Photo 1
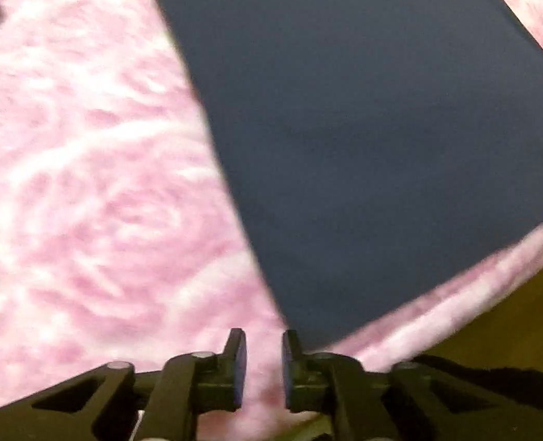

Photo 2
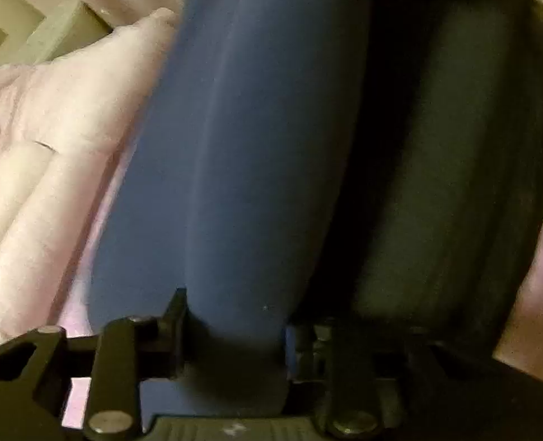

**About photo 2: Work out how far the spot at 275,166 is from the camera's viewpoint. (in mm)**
approximately 122 millimeters

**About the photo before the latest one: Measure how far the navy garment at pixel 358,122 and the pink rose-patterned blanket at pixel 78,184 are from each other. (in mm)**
approximately 189 millimeters

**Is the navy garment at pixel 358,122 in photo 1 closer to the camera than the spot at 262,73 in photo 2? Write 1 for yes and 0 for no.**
0

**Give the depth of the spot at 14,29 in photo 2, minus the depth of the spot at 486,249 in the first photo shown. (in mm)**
817 millimeters

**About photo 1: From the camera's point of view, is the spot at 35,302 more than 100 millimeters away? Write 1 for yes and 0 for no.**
1

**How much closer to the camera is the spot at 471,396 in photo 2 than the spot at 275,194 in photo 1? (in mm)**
172 millimeters

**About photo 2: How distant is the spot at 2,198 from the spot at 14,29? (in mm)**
approximately 933 millimeters

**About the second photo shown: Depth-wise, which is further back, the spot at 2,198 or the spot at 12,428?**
the spot at 2,198

